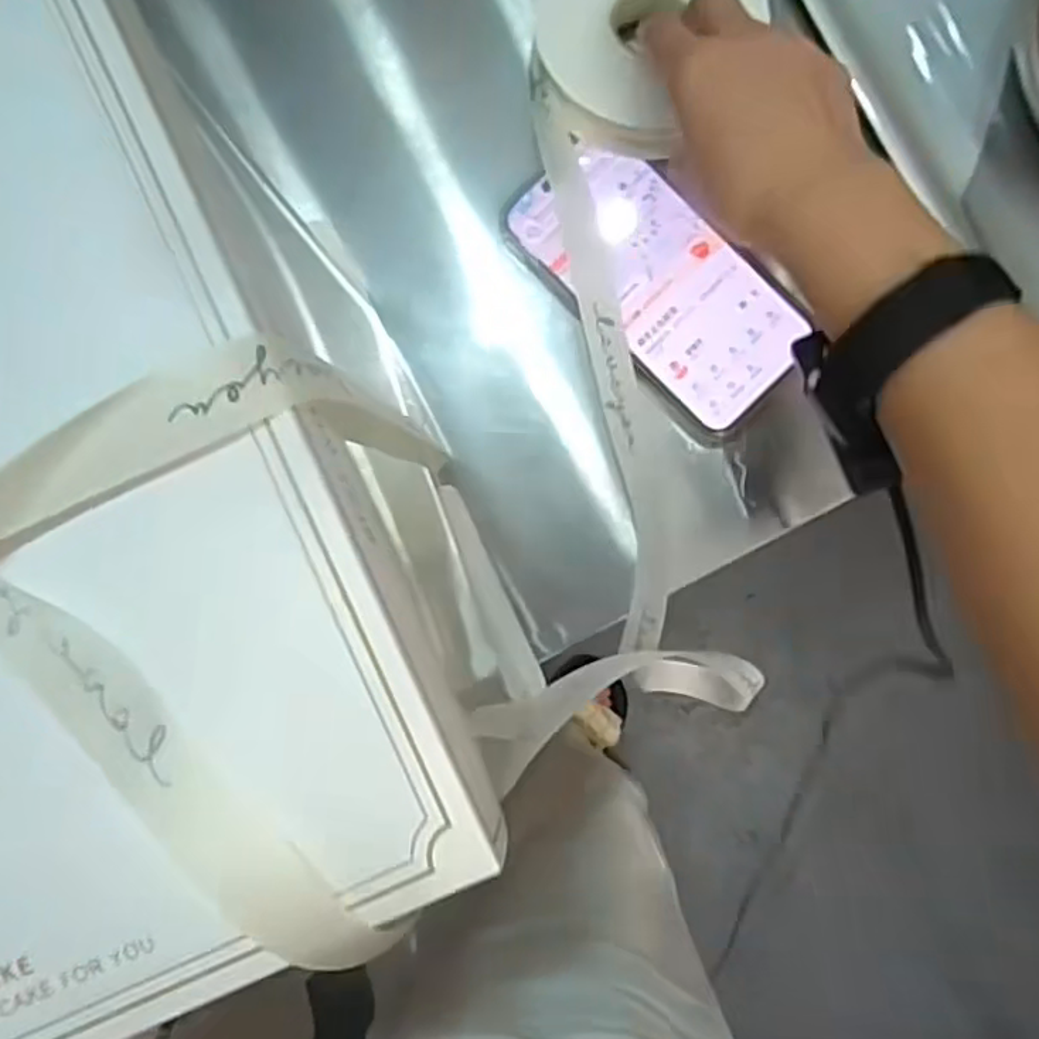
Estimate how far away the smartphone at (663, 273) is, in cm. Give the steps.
Edges: (538, 177), (765, 395)
Real size across the line of sight ≈ 16.0 cm
Size in pixels = sqrt((765 - 538)^2 + (395 - 177)^2) = 315 px
Focal length ≈ 840 px
Depth = focal length * real size / size in pixels = 840 * 16.0 / 315 = 42.7 cm
